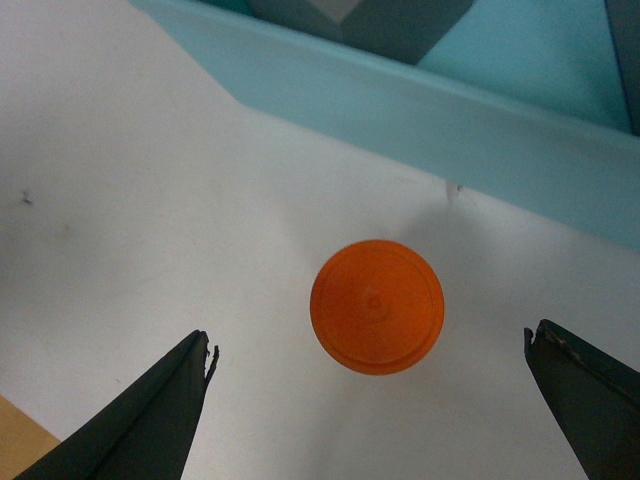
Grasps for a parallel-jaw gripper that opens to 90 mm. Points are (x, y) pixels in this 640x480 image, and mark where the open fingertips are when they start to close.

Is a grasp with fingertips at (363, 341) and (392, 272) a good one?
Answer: No

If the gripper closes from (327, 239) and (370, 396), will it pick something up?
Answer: Yes

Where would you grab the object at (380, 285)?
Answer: [[341, 382], [414, 232]]

